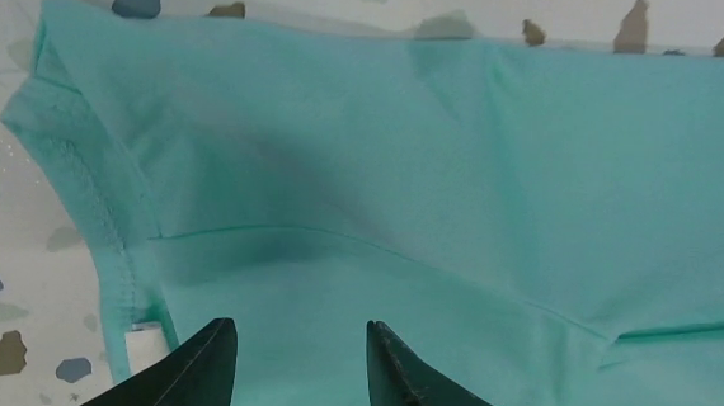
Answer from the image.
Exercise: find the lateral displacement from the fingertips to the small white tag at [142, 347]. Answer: Left by 6.3 centimeters.
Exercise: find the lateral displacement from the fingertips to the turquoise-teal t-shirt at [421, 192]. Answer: Right by 4.1 centimeters.
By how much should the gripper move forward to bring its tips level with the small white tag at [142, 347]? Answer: Approx. 1.8 centimeters.
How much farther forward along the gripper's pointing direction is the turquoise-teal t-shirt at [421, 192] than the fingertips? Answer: Approx. 4.6 centimeters.
